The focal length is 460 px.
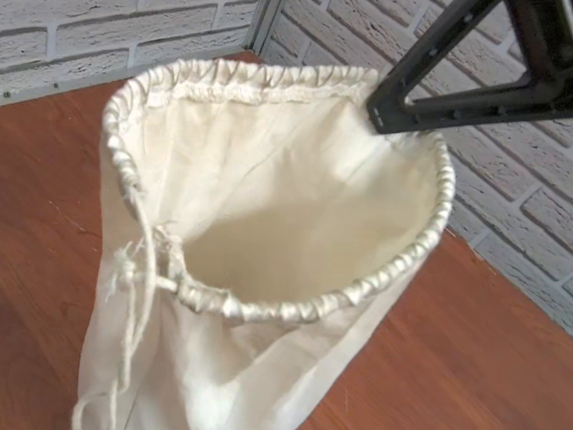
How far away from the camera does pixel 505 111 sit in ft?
0.712

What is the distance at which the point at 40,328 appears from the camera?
1.228 ft

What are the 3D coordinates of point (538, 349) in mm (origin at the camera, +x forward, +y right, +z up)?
(660, 311, -165)

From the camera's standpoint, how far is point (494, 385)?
584 mm

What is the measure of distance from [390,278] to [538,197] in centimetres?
64.6

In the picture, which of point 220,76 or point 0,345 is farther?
point 0,345

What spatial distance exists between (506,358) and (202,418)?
551 mm

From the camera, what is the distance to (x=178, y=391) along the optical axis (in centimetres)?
15.6

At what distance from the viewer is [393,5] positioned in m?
0.771

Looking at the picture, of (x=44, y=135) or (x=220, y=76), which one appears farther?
(x=44, y=135)

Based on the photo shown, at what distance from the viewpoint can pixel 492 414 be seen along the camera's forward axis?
0.552 meters

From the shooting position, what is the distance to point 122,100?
0.511 feet

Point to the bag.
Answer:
[219,369]

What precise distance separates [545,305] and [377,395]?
15.53 inches

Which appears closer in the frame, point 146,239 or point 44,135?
point 146,239

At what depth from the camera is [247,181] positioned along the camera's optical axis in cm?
22.4

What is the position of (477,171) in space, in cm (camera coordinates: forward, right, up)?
(77.2, 27.0, 5.5)

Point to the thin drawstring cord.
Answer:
(140, 292)

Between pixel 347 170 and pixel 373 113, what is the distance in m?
0.025
